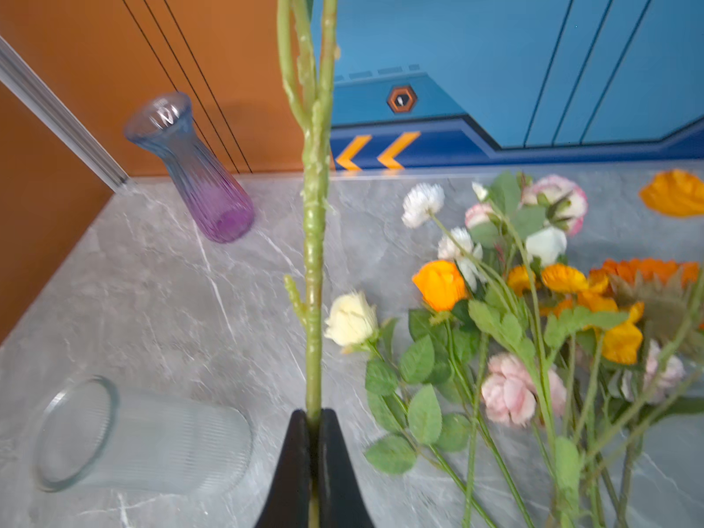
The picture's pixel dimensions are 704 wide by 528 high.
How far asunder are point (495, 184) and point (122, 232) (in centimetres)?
71.0

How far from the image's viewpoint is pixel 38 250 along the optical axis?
1.928 feet

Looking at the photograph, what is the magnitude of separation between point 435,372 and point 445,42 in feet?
1.305

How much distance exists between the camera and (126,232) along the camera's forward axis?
59.2cm

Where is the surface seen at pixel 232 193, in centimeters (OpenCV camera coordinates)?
(-20.4, -11.2, 47.8)

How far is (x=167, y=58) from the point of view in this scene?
0.468m

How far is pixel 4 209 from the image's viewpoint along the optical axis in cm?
52.3

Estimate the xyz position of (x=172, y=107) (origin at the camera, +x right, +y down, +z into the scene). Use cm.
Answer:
(-25.5, -20.8, 38.5)

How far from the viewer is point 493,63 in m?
0.422

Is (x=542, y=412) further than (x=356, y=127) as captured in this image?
No

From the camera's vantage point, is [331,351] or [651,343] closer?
[651,343]

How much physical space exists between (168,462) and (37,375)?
1.416ft

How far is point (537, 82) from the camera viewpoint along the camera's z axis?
0.435 m

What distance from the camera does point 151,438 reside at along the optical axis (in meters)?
0.220

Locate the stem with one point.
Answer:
(313, 274)

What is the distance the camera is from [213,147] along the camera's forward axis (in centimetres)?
61.3

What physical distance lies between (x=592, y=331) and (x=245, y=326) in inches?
15.78

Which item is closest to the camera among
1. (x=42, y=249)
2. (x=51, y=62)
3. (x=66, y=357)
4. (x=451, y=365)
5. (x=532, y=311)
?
(x=532, y=311)
